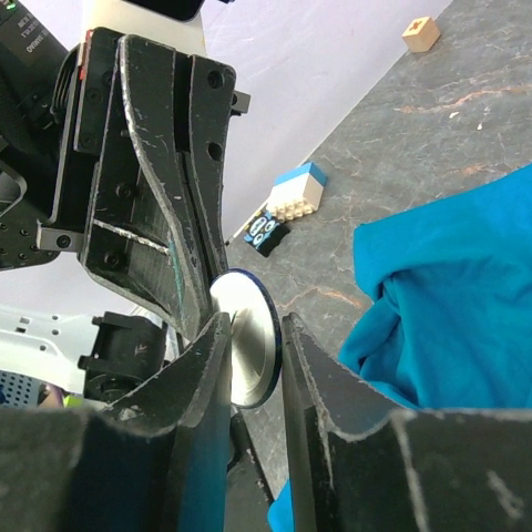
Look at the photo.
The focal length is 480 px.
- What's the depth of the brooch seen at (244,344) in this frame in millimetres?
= 143
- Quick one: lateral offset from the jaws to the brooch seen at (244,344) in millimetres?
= left by 4
